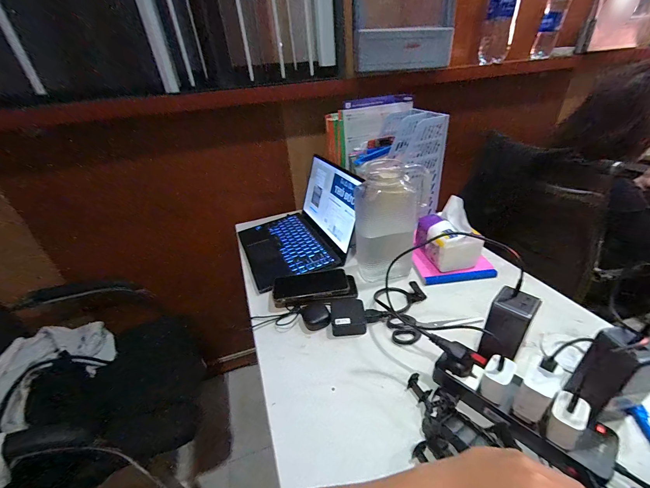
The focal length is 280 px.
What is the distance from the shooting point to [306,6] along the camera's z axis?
29.94 inches

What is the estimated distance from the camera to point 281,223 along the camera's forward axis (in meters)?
0.94

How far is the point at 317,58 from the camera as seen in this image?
2.724ft

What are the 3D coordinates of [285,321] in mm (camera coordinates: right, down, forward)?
(-81, 156, 567)

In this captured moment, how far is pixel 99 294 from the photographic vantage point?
983 mm

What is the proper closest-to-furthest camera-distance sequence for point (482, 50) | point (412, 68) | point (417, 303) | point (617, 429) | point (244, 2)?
1. point (617, 429)
2. point (417, 303)
3. point (244, 2)
4. point (412, 68)
5. point (482, 50)

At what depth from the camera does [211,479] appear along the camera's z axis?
1.05 meters

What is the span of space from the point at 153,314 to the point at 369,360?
3.291 feet

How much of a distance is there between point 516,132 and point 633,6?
1.845 ft

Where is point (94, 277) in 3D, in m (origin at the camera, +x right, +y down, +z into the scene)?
(-0.762, 0.113, 0.927)

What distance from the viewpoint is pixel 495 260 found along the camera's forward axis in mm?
659

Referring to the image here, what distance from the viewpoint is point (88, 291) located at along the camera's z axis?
96.0 cm

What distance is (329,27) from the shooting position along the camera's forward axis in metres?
0.81

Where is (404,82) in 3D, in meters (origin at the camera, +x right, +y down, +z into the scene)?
(0.267, -0.543, 0.944)

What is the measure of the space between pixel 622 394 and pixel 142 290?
1.29 m

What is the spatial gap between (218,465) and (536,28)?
208.2 cm

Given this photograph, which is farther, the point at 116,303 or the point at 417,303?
the point at 116,303

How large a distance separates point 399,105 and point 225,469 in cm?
143.3

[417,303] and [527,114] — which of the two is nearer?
[417,303]

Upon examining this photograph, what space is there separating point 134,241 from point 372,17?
0.97 meters

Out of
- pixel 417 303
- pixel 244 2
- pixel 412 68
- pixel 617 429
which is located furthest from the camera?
pixel 412 68

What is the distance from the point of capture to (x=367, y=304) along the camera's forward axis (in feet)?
1.95

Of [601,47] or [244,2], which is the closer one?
[244,2]
